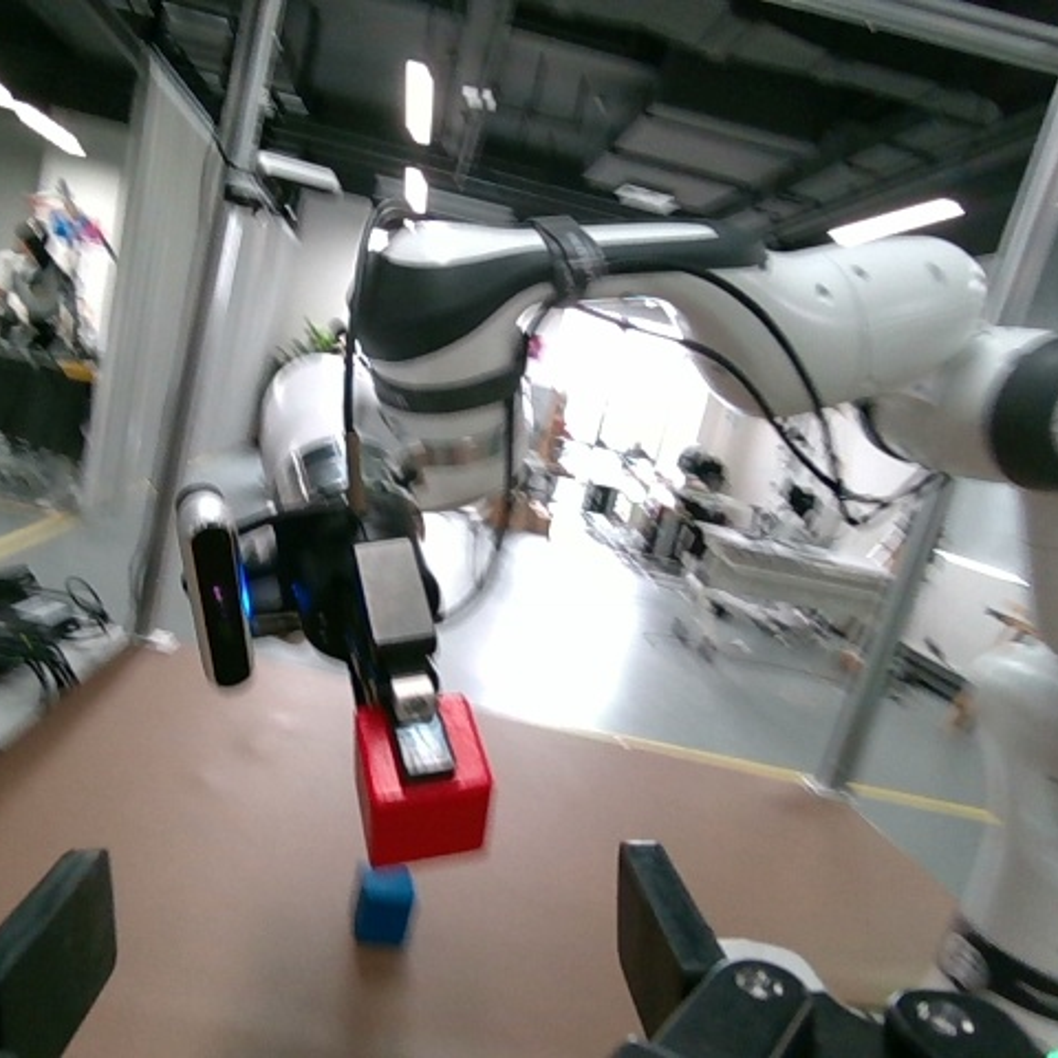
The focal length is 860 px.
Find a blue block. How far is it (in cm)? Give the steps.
Position in the image: (384, 904)
Opposite edges: (356, 905), (413, 908)
Size in the image = √((413 − 356)² + (908 − 905)²) = 57 px
True size ≈ 5.2 cm
Depth = focal length × true size ÷ size in the image = 860 × 5.2 ÷ 57 = 78.5 cm
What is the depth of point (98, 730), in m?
1.049
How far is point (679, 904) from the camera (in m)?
0.126
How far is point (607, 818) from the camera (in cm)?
114.4
